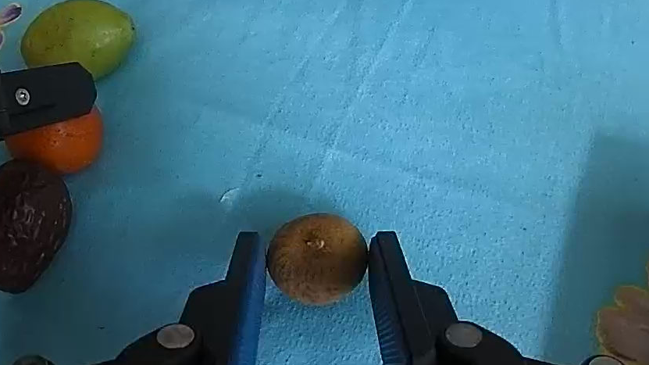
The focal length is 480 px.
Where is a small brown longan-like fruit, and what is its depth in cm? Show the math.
Pixel: (316, 259)
Edges: (317, 213), (317, 305)
Size in pixels = 305 − 213 = 92 px
True size ≈ 2.4 cm
Distance = focal length × true size ÷ size in pixels = 480 × 2.4 ÷ 92 = 12.5 cm
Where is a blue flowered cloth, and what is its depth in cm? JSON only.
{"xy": [433, 55], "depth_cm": 17.7}
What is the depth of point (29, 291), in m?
0.13
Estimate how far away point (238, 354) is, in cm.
7.7
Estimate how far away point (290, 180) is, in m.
0.15
